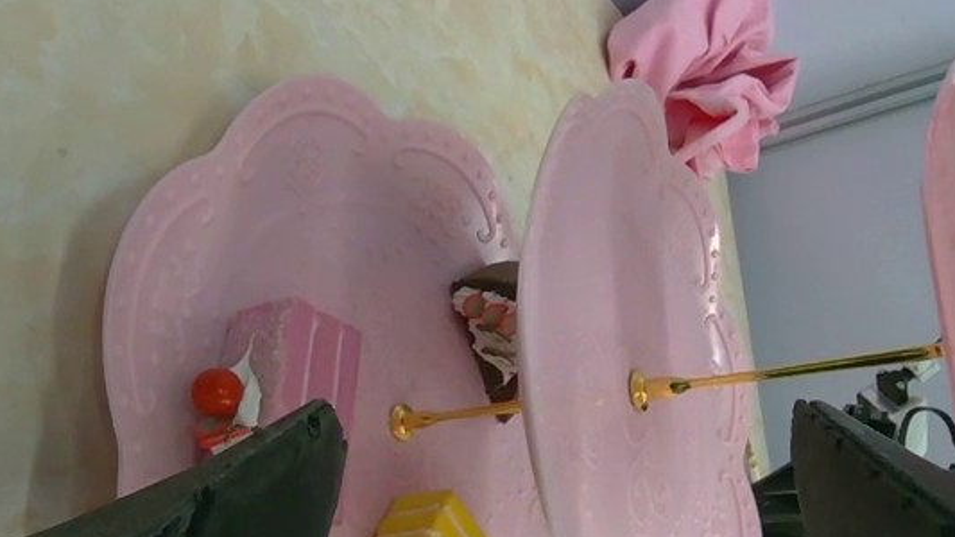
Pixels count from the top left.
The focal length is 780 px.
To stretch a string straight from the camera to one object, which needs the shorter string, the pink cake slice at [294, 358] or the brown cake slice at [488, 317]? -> the pink cake slice
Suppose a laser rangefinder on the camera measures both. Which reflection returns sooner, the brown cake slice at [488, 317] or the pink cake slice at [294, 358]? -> the pink cake slice
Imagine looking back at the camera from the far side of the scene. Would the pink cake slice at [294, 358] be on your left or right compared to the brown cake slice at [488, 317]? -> right
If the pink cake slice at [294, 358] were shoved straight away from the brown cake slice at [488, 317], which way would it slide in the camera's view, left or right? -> left
